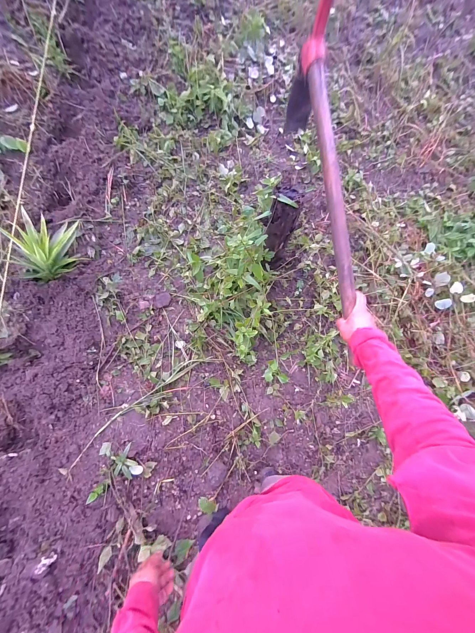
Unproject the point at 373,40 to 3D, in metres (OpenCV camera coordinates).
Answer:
(0.995, -2.017, 1.752)

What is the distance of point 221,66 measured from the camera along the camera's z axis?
58.37 inches

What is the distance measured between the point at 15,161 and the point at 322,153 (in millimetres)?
1595

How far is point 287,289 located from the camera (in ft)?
4.62

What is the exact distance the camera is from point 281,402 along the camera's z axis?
4.134 ft

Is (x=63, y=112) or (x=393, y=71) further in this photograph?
(x=393, y=71)

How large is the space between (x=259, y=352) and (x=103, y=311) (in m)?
0.85

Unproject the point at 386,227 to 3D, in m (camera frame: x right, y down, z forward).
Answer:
(0.978, -0.585, 1.574)

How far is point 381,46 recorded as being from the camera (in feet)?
5.76

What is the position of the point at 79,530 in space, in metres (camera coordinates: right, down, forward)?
(-0.662, 0.895, 1.004)

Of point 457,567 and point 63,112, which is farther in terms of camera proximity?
point 63,112

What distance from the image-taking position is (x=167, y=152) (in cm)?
141.9

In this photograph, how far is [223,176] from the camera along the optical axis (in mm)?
1470

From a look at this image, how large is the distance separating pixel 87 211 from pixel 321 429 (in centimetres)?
172.2

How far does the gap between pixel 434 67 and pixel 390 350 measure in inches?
101.66

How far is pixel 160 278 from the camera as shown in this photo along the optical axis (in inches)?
52.65

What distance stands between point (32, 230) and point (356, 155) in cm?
198.3

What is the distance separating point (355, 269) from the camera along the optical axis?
4.903ft

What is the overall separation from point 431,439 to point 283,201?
92.4 centimetres

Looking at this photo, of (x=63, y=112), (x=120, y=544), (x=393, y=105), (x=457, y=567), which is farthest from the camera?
(x=393, y=105)

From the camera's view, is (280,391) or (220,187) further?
(220,187)

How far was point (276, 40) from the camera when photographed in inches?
64.83

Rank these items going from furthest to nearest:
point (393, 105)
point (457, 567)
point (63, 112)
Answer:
point (393, 105) → point (63, 112) → point (457, 567)
